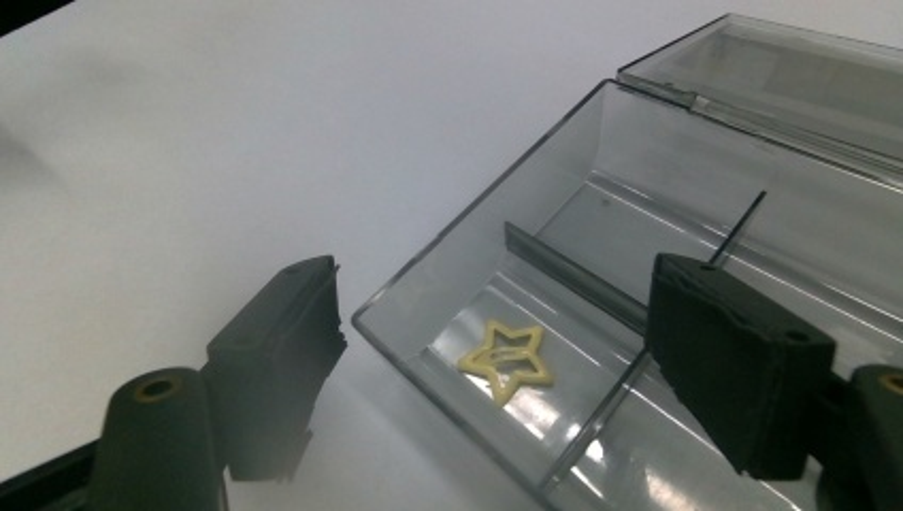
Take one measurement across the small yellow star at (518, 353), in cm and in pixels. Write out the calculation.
Real size ≈ 2.6 cm
Endpoints: (490, 386), (541, 328)
Apparent size = √((541 - 490)² + (386 - 328)²) = 77 px
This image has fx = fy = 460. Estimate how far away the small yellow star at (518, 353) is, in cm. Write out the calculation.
Depth = focal length · real size / apparent size = 460 · 2.6 / 77 = 15.5 cm
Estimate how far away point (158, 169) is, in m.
0.252
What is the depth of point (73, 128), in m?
0.290
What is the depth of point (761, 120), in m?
0.145
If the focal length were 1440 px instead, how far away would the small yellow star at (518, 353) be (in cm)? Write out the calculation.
Depth = focal length · real size / apparent size = 1440 · 2.6 / 77 = 48.6 cm
